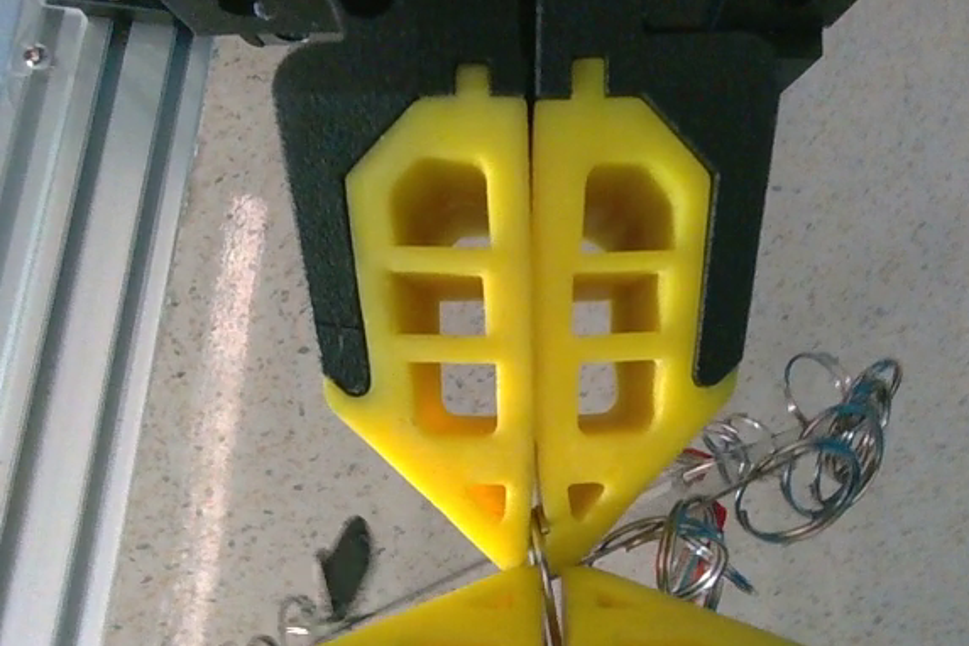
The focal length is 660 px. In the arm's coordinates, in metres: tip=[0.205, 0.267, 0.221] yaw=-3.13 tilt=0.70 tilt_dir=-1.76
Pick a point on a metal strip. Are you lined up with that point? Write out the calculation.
Metal strip: at (98, 146)
Going straight down, the gripper lands at: (476, 535)
Gap right in the picture: about -0.181 m
Gap up in the picture: about 0.180 m
Picture right, in the arm's axes = (cos(yaw), sin(yaw)) = (cos(-3.13), sin(-3.13)) = (-1.000, -0.012)
Picture up, in the arm's axes = (-sin(yaw), cos(yaw)) = (0.012, -1.000)
Move = gap right * picture right + gap up * picture up = -0.181 * (-1.000, -0.012) + 0.180 * (0.012, -1.000) = (0.183, -0.178) m
Target = tip + move = (0.205, 0.267) + (0.183, -0.178) = (0.388, 0.089) m
Length of the move = sqrt(0.183^2 + (-0.178)^2) = 0.255 m
Lined up (within 0.02 m)? 0.255 >= 0.02, so no
